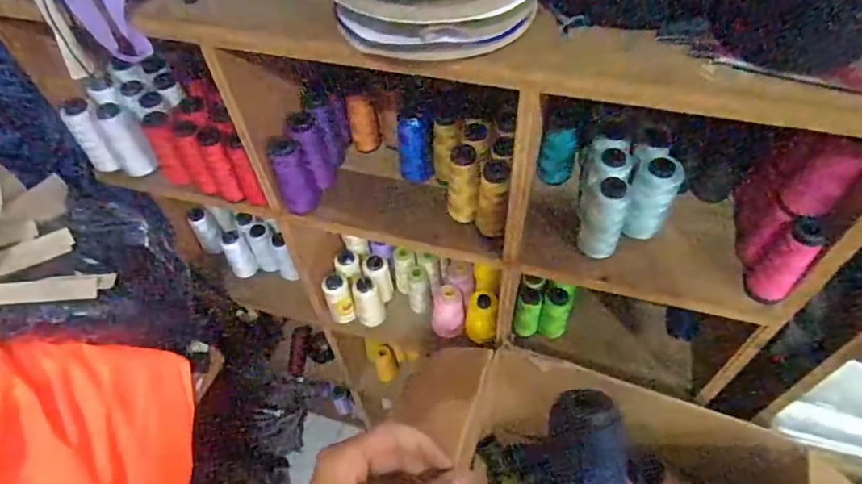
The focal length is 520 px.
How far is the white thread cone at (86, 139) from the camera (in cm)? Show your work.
Edges: (68, 99), (106, 172)
True span ≈ 12.3 cm
Span in pixels = sqrt((106 - 68)^2 + (172 - 99)^2) = 82 px
Depth = focal length * true span / span in pixels = 520 * 12.3 / 82 = 78.0 cm
